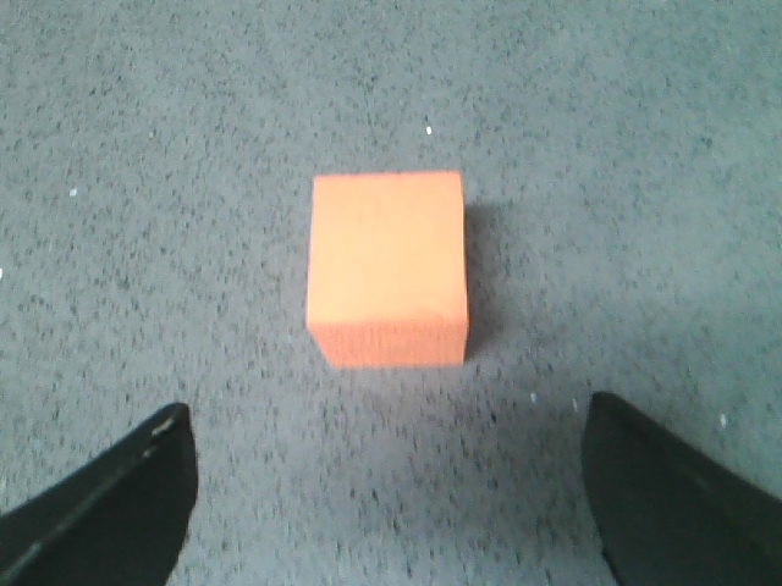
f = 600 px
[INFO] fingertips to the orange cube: 11.2 cm
